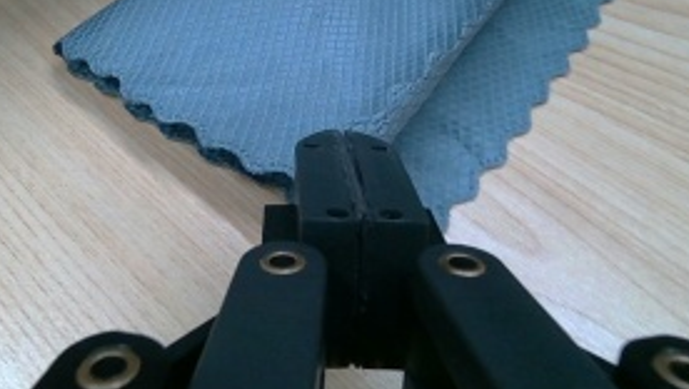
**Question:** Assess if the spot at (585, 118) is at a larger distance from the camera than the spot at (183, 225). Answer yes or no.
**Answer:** Yes.

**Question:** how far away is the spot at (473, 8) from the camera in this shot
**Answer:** That's 172 millimeters.

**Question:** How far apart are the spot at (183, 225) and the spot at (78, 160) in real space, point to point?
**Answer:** That's roughly 37 millimeters.

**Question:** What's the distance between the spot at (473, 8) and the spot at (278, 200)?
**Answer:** Around 92 millimeters, point to point.

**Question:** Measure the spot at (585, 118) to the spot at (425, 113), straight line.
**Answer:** Roughly 44 millimeters in a straight line.

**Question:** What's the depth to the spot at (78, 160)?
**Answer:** About 138 millimeters.

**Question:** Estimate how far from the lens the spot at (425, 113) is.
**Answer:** Looks like 147 millimeters.

